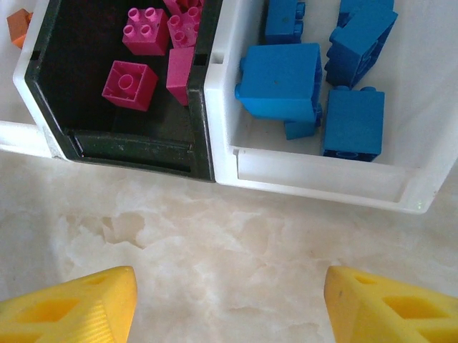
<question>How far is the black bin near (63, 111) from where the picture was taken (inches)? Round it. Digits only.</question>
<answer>8</answer>
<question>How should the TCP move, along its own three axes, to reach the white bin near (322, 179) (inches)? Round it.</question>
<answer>2 right, 0 up, 3 forward</answer>
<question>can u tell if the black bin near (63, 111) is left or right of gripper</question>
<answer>left</answer>
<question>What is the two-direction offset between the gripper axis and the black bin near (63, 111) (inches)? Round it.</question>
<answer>5 left, 1 up</answer>
